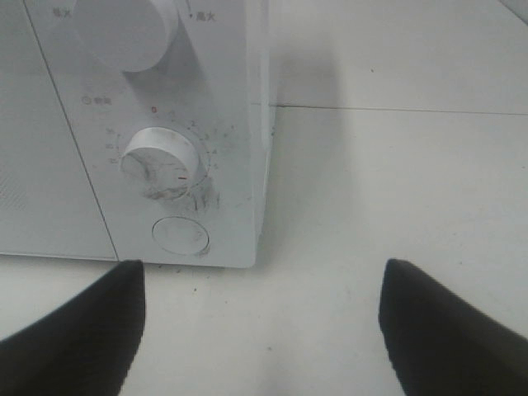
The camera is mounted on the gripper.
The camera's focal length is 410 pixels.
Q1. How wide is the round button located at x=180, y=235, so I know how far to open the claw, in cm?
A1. 3.5

